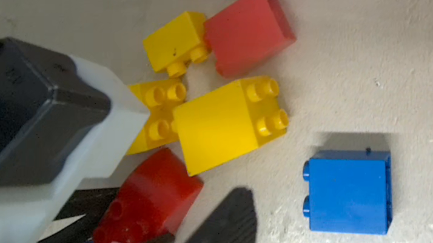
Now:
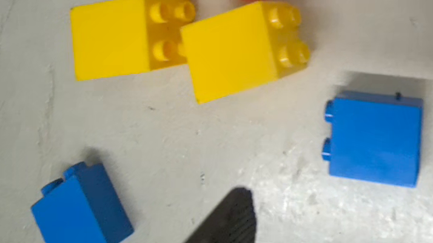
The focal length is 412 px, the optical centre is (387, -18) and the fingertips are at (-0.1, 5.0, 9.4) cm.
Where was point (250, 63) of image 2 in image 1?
[235, 134]
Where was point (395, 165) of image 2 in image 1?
[369, 215]
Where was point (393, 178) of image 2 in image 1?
[369, 227]
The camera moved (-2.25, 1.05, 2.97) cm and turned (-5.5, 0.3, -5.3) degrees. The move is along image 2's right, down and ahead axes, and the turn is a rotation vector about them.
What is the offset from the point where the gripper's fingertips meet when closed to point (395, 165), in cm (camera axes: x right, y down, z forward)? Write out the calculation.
In image 1: (369, 215)
Lens distortion: small
Corrected for the turn = (369, 215) rotated by (5.5, -0.3, 5.3) degrees = (349, 163)
Disparity in x = 349 - 395 = -46 px
Pixels from centre = 349 - 387 = -38 px
Depth = (focal length * move right - pixels from centre * move ahead) / disparity = (412 * (-2.25) - (-38) * 2.97) / (-46) = (-927 - (-112.86)) / (-46) = -814.14 / (-46) = 17.7 cm
Right of the camera: about 0.4 cm
Down from the camera: about 7.4 cm
Offset = (right, down, depth) - fingertips = (0.4, 7.4, 17.7) - (-0.1, 5.0, 9.4) = (0.5, 2.4, 8.3) cm
Between the fingers? no
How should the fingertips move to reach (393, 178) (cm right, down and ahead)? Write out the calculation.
In image 1: (369, 227)
Lens distortion: small
Corrected for the turn = (369, 227) rotated by (5.5, -0.3, 5.3) degrees = (348, 174)
Disparity in x = 348 - 393 = -45 px
Pixels from centre = 348 - 387 = -39 px
Depth = (focal length * move right - pixels from centre * move ahead) / disparity = (412 * (-2.25) - (-39) * 2.97) / (-45) = (-927 - (-115.83)) / (-45) = -811.17 / (-45) = 18.0 cm
Right of the camera: about 0.3 cm
Down from the camera: about 8.0 cm
Offset = (right, down, depth) - fingertips = (0.3, 8.0, 18.0) - (-0.1, 5.0, 9.4) = (0.4, 3.0, 8.6) cm
Between the fingers? no
